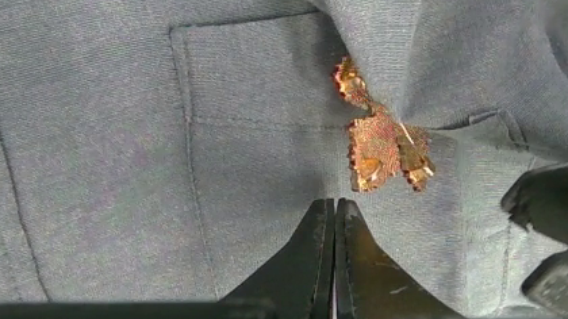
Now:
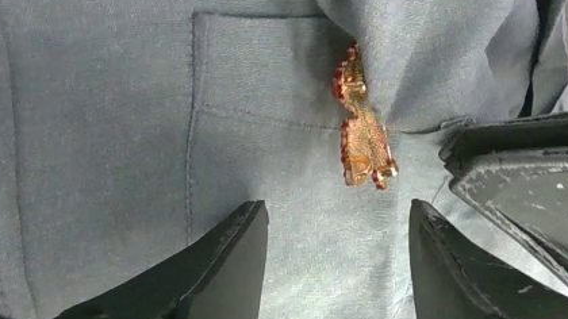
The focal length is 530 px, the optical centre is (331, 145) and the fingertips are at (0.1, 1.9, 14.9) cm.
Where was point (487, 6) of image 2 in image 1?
out of view
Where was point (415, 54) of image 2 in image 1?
[422, 39]
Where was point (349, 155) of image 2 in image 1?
[357, 157]
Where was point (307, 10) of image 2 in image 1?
[305, 6]
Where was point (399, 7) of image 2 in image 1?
out of view
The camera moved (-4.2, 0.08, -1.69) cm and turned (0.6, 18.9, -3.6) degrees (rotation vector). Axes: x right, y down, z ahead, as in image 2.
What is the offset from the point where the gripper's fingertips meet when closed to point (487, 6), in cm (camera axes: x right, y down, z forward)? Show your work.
Same point in image 1: out of view, so can't triangulate
Depth: about 16.2 cm
Right of the camera = (x - centre x) * depth / focal length = (487 - 331) * 16.2 / 530 = 4.8 cm
Down from the camera = (y - centre y) * depth / focal length = (6 - 145) * 16.2 / 530 = -4.2 cm
Offset = (right, down, depth) - fingertips = (4.8, -4.2, 16.2) - (0.1, 1.9, 14.9) = (4.7, -6.1, 1.3) cm
Would closing now pinch that exact spot? no
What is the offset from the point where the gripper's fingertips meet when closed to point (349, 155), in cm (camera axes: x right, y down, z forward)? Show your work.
Same point in image 1: (357, 157)
Lens distortion: small
Corrected for the turn = (357, 157) rotated by (-0.6, -18.9, 3.6) degrees = (177, 159)
Parallax in x = 177 - 349 = -172 px
Pixels from centre = 177 - 331 = -154 px
Depth = (focal length * move right - pixels from centre * move ahead) / parallax = (530 * (-4.2) - (-154) * (-1.69)) / (-172) = (-2226 - 260.26) / (-172) = -2486.26 / (-172) = 14.5 cm
Right of the camera = (x - centre x) * depth / focal length = (349 - 331) * 14.5 / 530 = 0.5 cm
Down from the camera = (y - centre y) * depth / focal length = (155 - 145) * 14.5 / 530 = 0.3 cm
Offset = (right, down, depth) - fingertips = (0.5, 0.3, 14.5) - (0.1, 1.9, 14.9) = (0.4, -1.6, -0.4) cm
Would closing now pinch that exact spot? maybe
